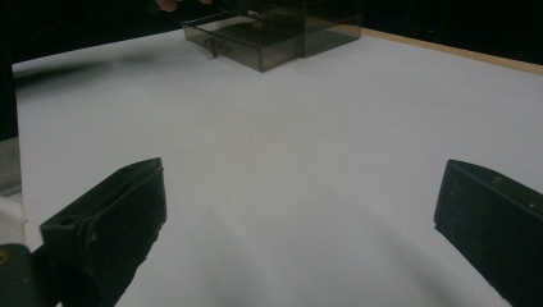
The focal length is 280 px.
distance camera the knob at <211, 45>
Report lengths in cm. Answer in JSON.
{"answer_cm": 43.1}

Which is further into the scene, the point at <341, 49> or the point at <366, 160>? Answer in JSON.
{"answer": "point at <341, 49>"}

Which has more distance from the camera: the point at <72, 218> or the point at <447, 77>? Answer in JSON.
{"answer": "point at <447, 77>"}

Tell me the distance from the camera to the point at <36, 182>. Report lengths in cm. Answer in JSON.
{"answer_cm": 22.3}

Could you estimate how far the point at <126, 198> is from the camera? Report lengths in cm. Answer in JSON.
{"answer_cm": 6.9}

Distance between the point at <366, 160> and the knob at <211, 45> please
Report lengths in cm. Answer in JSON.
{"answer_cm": 32.1}

